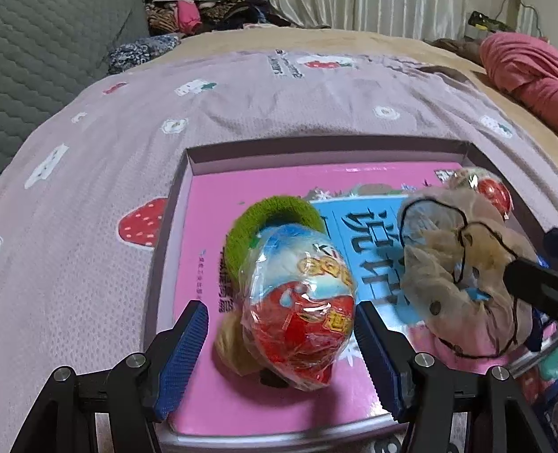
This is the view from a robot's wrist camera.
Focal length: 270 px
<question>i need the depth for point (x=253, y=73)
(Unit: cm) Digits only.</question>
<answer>44.1</answer>
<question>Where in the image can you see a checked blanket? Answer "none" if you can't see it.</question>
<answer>none</answer>
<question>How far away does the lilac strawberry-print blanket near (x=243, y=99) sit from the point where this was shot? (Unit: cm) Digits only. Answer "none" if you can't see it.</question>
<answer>35.1</answer>
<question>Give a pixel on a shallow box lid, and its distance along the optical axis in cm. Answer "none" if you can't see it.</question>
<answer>(x=323, y=154), 24.8 cm</answer>
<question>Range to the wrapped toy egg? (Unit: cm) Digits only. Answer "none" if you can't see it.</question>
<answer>9.4</answer>
